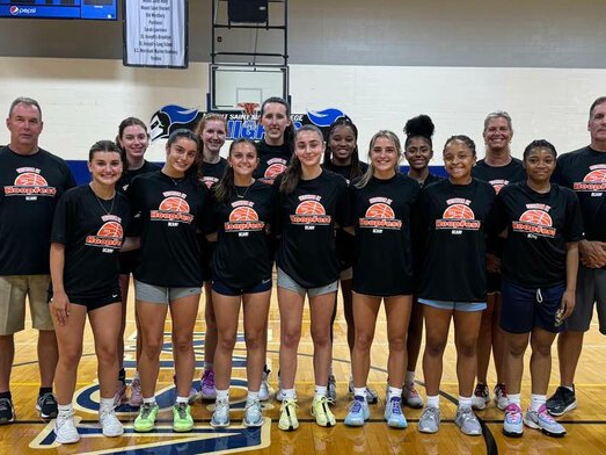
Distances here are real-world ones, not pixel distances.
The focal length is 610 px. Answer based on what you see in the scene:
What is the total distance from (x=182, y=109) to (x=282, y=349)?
40.5ft

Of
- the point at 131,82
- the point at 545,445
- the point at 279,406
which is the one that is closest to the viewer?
the point at 545,445

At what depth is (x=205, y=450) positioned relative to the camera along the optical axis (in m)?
3.13

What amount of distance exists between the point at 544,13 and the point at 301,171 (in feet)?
48.4

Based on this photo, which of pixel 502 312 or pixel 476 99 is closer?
pixel 502 312

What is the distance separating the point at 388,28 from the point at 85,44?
7.76m

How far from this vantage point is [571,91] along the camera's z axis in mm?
15425

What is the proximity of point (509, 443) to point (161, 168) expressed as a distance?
8.28ft

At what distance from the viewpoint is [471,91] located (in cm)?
1535

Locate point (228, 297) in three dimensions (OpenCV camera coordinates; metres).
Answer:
(-0.42, 0.39, 3.42)

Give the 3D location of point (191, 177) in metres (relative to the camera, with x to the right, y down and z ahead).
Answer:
(-0.64, -0.29, 3.49)

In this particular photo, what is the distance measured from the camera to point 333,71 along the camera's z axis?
15.2m

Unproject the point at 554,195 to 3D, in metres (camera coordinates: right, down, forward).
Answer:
(1.40, -0.18, 3.34)

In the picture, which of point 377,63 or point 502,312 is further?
point 377,63

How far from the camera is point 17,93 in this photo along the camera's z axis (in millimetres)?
15047

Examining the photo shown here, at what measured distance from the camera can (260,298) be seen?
3.44 metres

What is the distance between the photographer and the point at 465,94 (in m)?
15.3

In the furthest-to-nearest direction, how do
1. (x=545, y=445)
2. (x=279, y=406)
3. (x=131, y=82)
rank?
(x=131, y=82) → (x=279, y=406) → (x=545, y=445)

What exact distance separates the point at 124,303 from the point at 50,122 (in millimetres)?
12897

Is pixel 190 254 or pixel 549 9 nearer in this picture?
pixel 190 254

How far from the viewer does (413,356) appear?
3.84 metres

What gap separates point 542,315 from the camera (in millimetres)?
3381

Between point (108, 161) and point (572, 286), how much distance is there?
8.65 ft
